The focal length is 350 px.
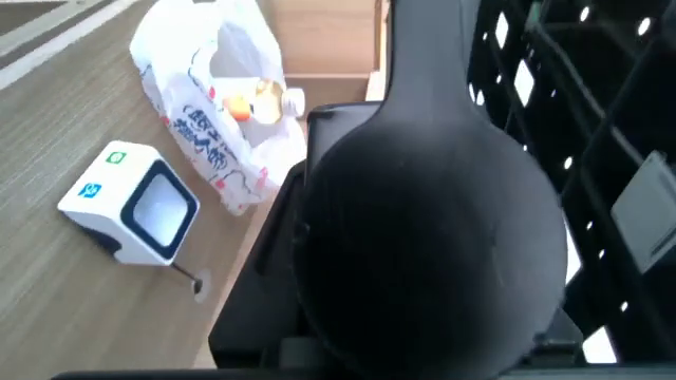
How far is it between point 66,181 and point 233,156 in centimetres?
18.0

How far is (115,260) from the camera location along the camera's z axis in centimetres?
40.5

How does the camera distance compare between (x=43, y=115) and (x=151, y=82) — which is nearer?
(x=43, y=115)

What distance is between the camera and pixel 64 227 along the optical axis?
337 mm

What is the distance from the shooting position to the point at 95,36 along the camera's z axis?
1.168 feet

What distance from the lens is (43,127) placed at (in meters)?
0.308

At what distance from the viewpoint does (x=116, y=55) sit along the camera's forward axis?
1.261 ft

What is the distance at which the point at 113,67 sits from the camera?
0.380 m

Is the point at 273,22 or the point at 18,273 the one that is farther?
the point at 273,22

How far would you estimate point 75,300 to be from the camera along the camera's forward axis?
35.5 centimetres

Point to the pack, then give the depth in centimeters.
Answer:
[199, 103], 39.0 centimeters

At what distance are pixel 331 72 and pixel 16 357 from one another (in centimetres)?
77.9

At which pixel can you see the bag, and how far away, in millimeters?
(206, 74), 383 millimeters

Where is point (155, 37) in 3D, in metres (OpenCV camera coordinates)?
(-0.202, -0.171, 0.388)

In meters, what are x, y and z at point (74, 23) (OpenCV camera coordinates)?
(-0.257, -0.164, 0.340)

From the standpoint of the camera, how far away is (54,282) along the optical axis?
1.081 ft

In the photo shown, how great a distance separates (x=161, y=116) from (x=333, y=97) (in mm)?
530

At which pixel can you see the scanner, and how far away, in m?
(131, 206), 0.338 m

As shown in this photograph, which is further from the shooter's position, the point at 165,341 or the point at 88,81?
the point at 165,341
